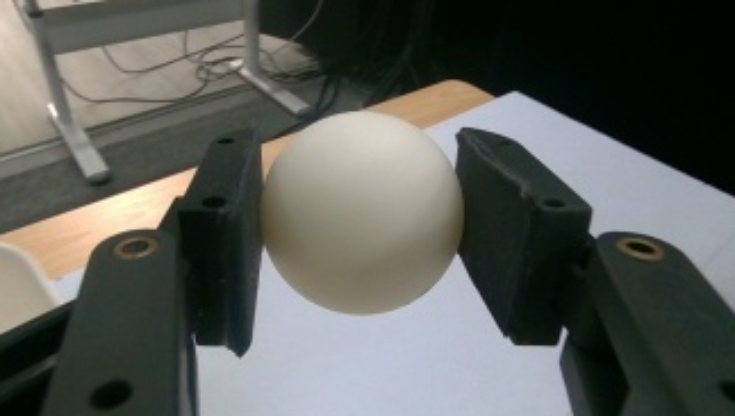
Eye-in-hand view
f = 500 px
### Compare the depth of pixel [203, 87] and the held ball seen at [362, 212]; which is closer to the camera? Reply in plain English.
The held ball seen at [362, 212].

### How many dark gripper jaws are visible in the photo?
Two jaws.

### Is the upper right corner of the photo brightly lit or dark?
The upper right corner is very dark, almost black.

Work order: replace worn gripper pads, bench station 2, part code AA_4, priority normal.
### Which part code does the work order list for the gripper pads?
The work order lists part code AA_4.

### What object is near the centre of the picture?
It is a smooth, round, off-white ball.

